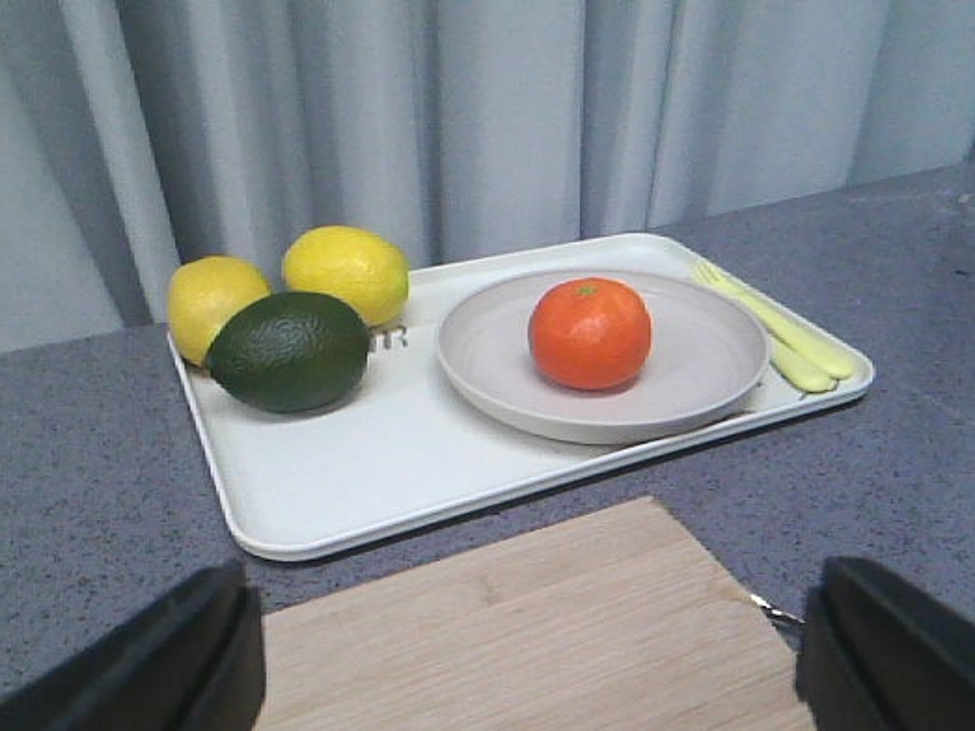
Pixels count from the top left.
Left/right direction to push the tray at column 312, row 485 to the orange at column 590, row 325: right.
The tray at column 312, row 485 is the target; the vertical direction the orange at column 590, row 325 needs to travel in the image is down.
